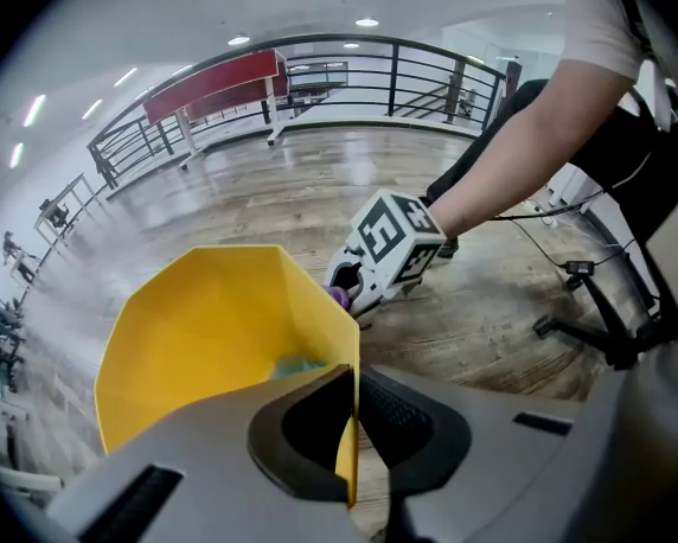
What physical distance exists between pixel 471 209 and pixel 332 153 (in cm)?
114.1

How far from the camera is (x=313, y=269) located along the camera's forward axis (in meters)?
0.49

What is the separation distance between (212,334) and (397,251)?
0.22 metres

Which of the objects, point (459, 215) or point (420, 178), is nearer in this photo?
point (459, 215)

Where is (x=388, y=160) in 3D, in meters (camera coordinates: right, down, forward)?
(0.289, -0.679, 0.971)

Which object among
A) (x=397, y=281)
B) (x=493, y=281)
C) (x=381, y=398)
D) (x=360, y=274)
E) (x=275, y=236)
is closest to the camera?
(x=381, y=398)

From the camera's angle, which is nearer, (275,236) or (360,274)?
(360,274)

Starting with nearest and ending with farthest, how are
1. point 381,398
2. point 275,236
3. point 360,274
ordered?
point 381,398, point 360,274, point 275,236

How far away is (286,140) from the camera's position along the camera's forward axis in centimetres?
138.4

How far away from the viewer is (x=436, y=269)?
46.7 cm

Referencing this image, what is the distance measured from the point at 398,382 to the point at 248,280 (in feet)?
0.54

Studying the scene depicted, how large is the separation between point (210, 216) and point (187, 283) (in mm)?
746

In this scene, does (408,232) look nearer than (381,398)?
No

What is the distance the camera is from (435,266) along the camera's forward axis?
0.47 metres

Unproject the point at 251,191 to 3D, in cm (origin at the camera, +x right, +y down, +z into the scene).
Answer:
(-43.0, -39.5, 80.6)

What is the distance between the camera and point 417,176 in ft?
2.77

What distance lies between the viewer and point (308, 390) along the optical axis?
0.223ft

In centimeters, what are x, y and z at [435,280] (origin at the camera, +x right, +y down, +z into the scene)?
(26.2, 2.3, 44.6)

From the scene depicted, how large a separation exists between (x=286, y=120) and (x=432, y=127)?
5.529 ft

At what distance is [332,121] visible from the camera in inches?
63.91

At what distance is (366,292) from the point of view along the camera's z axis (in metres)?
0.23

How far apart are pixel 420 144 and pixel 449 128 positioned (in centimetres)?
103.5

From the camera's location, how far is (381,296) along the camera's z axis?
8.61 inches
